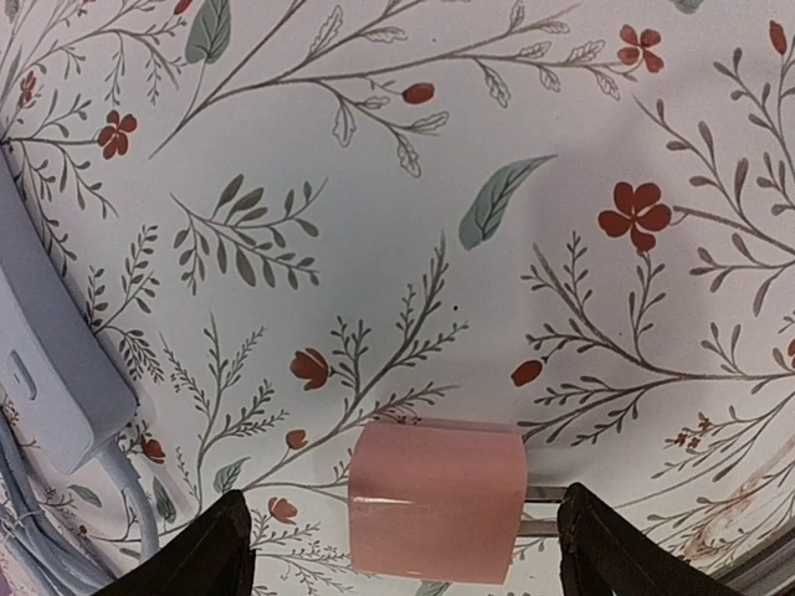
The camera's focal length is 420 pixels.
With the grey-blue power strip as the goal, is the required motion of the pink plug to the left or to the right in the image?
left
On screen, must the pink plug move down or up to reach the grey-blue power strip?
up
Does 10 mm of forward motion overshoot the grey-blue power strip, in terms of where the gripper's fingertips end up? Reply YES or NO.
NO
